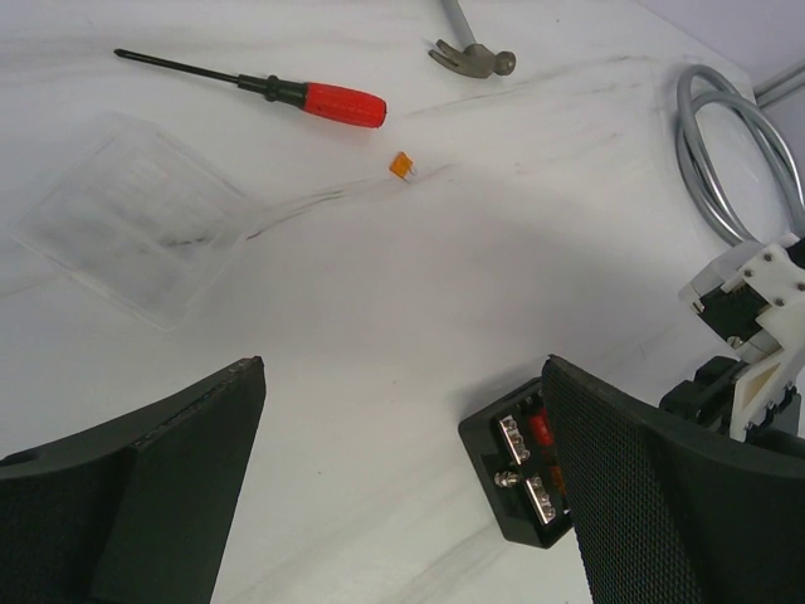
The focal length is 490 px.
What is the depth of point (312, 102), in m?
0.320
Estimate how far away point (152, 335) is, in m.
0.251
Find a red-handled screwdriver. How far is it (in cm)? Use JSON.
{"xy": [356, 107], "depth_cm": 33.1}
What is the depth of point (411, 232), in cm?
34.7
